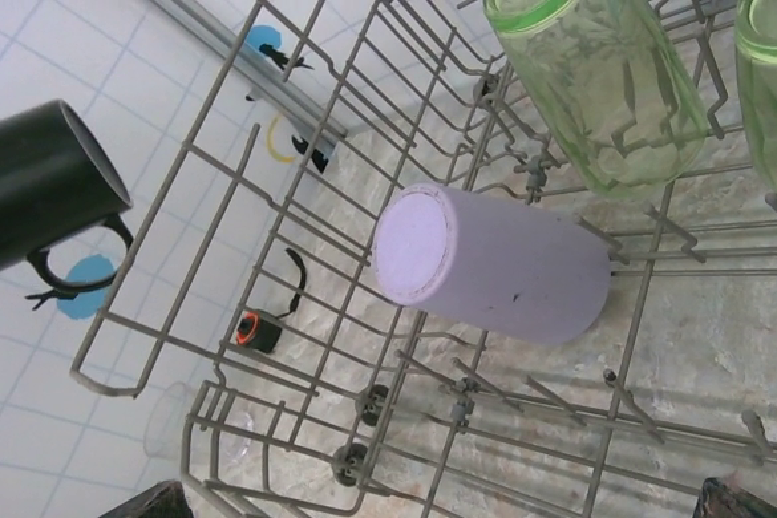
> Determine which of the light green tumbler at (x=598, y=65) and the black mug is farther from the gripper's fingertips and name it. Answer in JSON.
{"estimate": "black mug"}
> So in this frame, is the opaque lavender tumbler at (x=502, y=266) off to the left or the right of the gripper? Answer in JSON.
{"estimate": "right"}
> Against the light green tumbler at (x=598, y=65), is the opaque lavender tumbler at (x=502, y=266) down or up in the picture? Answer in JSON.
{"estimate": "down"}
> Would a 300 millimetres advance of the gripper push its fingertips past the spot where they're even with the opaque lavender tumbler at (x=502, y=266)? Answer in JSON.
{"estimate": true}
